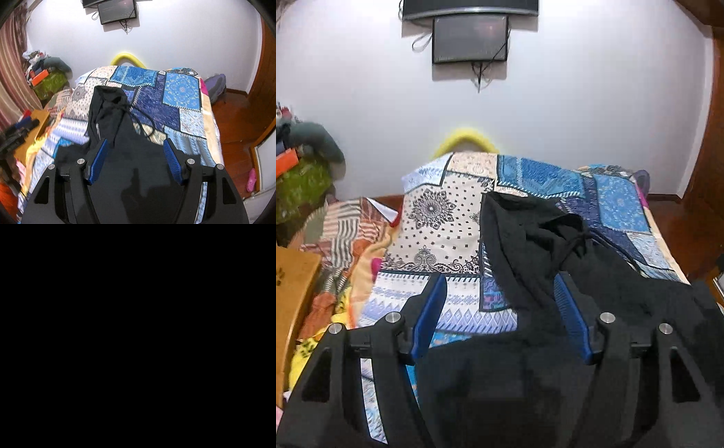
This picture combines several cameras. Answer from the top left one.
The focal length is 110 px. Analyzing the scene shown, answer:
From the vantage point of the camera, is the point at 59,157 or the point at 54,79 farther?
the point at 54,79

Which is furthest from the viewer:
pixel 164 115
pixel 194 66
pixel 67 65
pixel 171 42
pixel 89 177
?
pixel 67 65

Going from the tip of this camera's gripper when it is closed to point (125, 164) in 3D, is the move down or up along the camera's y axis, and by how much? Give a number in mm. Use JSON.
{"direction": "down", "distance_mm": 91}

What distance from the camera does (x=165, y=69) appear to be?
123.2 cm

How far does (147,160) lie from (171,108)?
29.3 cm

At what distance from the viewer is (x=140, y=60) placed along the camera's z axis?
46.94 inches

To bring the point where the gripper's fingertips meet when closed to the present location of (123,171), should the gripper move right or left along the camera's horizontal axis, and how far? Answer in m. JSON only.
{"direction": "left", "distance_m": 0.027}

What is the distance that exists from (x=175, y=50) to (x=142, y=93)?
37.44 inches

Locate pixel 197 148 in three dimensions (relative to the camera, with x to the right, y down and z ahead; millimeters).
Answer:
(223, 123, 310)

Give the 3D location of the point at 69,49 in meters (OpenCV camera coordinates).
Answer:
(-0.915, -0.914, 1.089)

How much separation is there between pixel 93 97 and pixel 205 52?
136.3cm

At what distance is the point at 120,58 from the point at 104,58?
0.230 meters

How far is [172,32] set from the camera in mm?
862

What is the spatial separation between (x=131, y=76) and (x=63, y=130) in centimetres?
48.5

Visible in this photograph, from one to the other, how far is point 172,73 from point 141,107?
31.0 cm

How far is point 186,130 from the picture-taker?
0.381 m

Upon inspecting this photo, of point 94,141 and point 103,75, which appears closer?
point 94,141

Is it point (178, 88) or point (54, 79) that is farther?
point (54, 79)

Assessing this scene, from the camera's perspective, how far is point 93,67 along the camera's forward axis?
1.316 meters

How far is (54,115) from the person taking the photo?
73.2cm

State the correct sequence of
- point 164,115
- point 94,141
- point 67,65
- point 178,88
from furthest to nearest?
1. point 67,65
2. point 178,88
3. point 164,115
4. point 94,141

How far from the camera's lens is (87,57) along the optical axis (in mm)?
1191

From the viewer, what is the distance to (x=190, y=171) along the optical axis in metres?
0.063

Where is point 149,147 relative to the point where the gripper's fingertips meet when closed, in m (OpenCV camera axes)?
(0.037, 0.045, 0.119)

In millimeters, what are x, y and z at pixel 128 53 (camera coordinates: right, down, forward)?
(-61, -722, 1135)

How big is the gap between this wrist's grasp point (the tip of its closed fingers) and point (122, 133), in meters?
0.167

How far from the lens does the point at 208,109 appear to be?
467 millimetres
